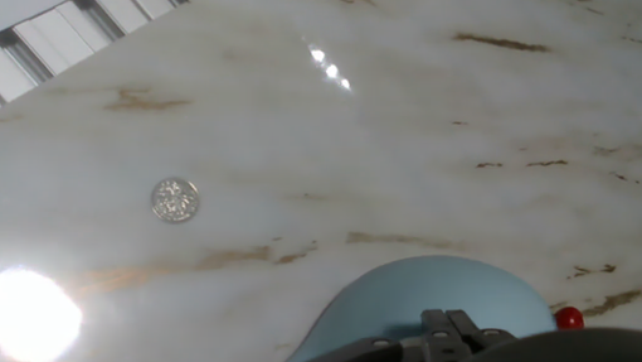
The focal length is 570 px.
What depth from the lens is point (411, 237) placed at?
1.159ft

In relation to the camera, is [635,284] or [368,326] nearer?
[368,326]

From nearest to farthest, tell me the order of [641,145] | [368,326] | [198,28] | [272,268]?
[368,326] → [272,268] → [198,28] → [641,145]

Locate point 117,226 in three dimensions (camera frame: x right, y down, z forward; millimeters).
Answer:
(-103, 23, 294)

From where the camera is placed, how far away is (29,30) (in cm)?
30.7

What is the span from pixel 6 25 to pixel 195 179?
12.2 cm

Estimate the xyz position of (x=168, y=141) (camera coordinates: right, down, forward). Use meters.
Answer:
(-0.083, -0.021, 0.315)

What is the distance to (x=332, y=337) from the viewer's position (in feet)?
0.849

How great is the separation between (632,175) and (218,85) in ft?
1.071

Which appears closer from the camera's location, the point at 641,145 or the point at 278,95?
the point at 278,95

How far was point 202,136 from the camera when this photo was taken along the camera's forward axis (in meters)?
0.323

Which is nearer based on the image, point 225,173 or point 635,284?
point 225,173

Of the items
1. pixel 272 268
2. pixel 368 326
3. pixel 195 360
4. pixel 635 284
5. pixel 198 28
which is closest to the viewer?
pixel 368 326

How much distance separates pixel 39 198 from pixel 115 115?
5.7cm

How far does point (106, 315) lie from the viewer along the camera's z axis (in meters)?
0.280

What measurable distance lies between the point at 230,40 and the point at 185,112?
2.18 inches

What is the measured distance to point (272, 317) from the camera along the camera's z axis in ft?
1.012

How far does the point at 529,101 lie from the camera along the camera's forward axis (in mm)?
421

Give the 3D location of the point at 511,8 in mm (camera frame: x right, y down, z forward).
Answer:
(148, -134, 441)

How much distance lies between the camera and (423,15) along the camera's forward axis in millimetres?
406

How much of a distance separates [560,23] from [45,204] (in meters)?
0.395

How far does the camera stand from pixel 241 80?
341mm

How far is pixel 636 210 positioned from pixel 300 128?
27.6cm
